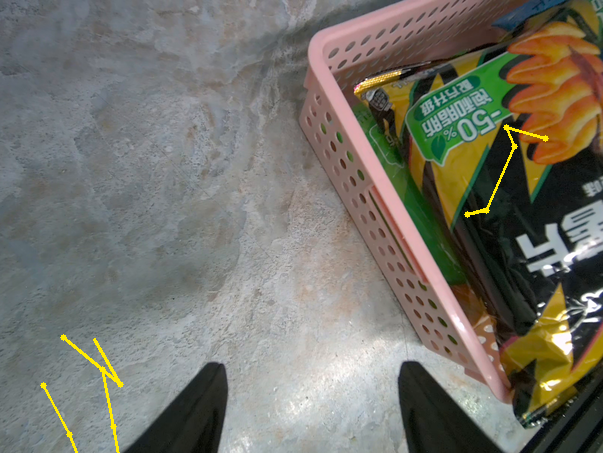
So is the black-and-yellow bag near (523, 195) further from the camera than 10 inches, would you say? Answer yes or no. No.
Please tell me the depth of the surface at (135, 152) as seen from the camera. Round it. Approximately 8 inches.
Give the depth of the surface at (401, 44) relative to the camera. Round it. Approximately 9 inches.
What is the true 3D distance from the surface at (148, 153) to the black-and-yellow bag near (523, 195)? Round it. Approximately 10 inches.
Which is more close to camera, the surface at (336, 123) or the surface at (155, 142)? The surface at (336, 123).
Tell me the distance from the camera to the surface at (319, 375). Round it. Approximately 8 inches.
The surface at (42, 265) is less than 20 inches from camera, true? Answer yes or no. Yes.
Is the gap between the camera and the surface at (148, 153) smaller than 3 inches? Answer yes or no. No.
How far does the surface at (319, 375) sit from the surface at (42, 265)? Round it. Approximately 8 inches.
